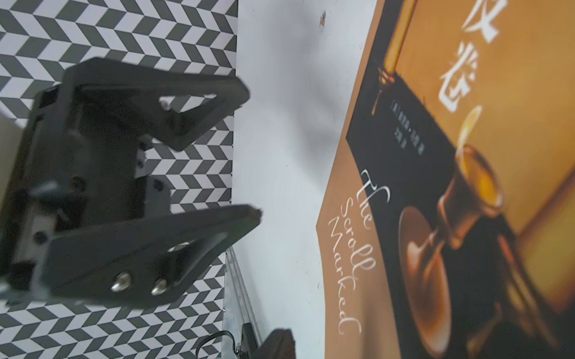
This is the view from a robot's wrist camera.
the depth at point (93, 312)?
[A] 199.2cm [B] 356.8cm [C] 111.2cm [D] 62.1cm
[D]
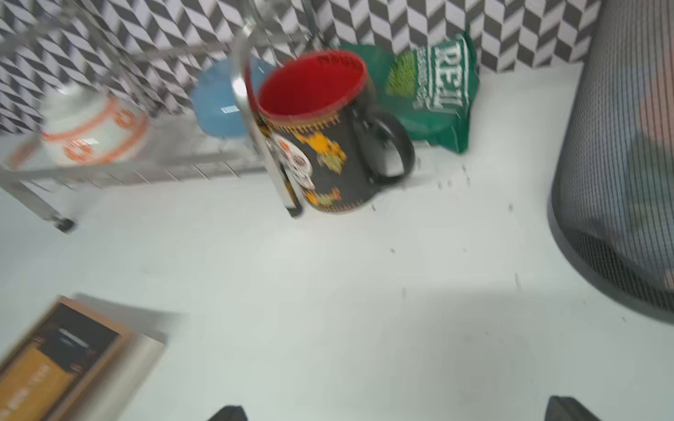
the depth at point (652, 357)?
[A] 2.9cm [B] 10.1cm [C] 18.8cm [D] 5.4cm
[C]
